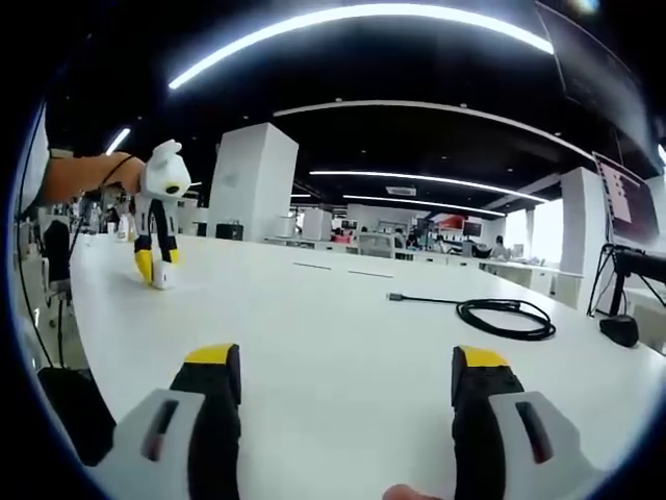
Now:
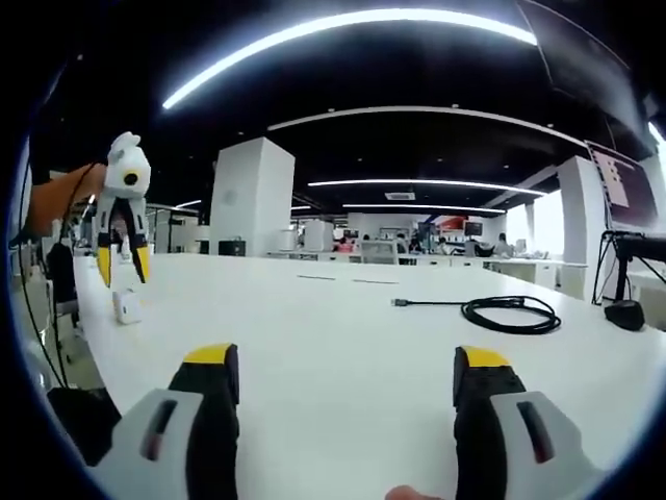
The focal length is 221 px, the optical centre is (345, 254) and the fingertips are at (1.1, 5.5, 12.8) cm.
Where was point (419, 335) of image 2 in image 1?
[413, 332]
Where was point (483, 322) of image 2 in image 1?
[478, 323]
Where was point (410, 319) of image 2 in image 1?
[406, 315]
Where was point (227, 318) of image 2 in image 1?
[225, 305]
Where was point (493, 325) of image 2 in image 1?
[488, 328]
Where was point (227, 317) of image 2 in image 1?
[225, 304]
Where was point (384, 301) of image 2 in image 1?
[380, 295]
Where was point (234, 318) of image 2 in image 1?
[232, 305]
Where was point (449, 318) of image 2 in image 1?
[444, 316]
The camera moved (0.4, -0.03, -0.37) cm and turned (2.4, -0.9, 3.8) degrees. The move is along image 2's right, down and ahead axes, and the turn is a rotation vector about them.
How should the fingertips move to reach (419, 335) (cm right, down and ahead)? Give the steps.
Same point in image 1: (413, 332)
Lens distortion: small
Corrected for the turn = (413, 332) rotated by (-2.4, 0.9, -3.8) degrees = (423, 338)
Parallax in x = 423 - 419 = 4 px, too small to triangulate
Depth ~ 22.3 cm
Right of the camera ~ 8.3 cm
Down from the camera ~ 9.0 cm
Offset = (right, down, depth) - fingertips = (8.3, 9.0, 22.3) - (1.1, 5.5, 12.8) = (7.2, 3.5, 9.5) cm
Is that point where the fingertips would close? no
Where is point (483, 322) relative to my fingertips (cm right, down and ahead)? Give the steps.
Same point in image 1: (478, 323)
Lens distortion: too large to triangulate
Depth ~ 23.0 cm
Right of the camera ~ 17.5 cm
Down from the camera ~ 8.6 cm
Offset = (right, down, depth) - fingertips = (17.5, 8.6, 23.0) - (1.1, 5.5, 12.8) = (16.4, 3.1, 10.2) cm
Is that point where the fingertips would close? no
